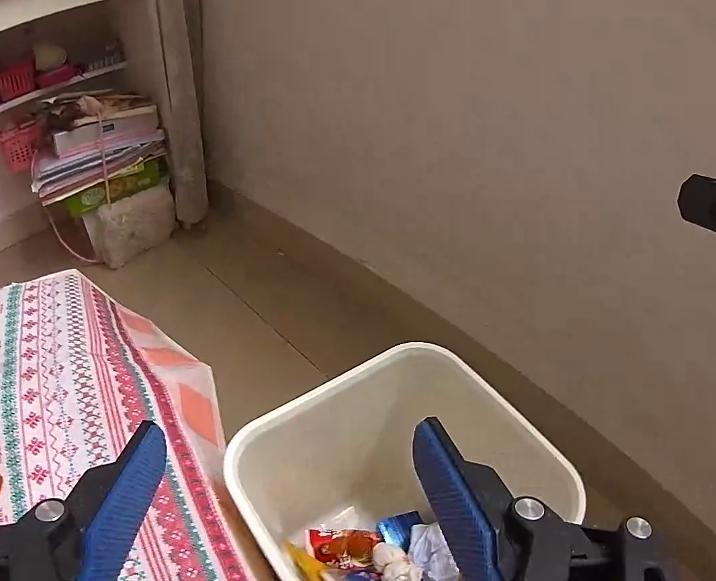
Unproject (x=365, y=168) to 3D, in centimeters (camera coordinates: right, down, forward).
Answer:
(1.6, -20.3, 67.1)

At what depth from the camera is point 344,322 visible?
78.1cm

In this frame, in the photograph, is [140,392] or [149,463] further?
[140,392]

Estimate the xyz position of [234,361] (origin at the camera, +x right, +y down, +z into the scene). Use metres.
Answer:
(-0.215, 0.124, 0.691)

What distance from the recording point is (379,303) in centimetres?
78.1

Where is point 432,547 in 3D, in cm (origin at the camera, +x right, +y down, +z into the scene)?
(9.1, 27.1, 37.9)

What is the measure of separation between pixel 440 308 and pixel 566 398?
0.253 meters

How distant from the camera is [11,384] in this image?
0.934 ft

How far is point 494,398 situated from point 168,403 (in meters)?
0.281

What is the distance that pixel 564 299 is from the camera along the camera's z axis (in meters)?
0.501

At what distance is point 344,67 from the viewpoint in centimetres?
60.2

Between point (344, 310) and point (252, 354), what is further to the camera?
point (344, 310)

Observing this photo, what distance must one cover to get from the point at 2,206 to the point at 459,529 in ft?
4.591

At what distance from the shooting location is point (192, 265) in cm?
89.5

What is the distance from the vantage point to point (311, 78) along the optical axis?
0.660 m

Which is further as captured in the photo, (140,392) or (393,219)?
(393,219)

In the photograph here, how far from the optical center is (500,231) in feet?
1.773

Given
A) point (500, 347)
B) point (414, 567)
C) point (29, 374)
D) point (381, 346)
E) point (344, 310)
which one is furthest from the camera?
point (344, 310)

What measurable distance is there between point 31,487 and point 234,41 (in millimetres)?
878

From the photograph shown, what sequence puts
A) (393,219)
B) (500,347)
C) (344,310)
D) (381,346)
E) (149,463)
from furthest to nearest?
(344,310) > (381,346) > (393,219) > (500,347) > (149,463)

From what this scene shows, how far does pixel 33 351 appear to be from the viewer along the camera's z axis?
1.056 ft

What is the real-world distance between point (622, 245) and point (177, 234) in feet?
3.165

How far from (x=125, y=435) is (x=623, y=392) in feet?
1.921
